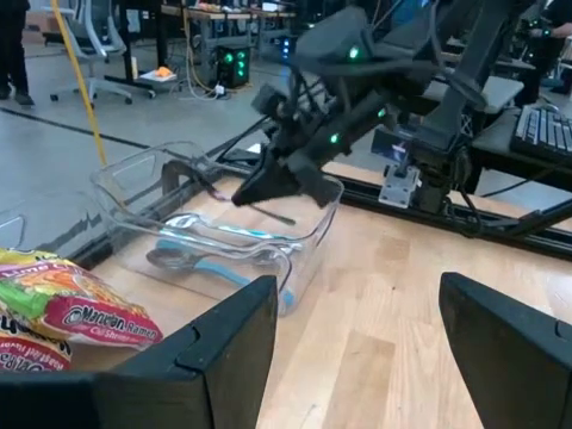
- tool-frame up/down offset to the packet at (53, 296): 3 inches down.
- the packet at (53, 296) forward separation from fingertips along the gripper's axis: 5 inches.
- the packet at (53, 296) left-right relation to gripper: Left.
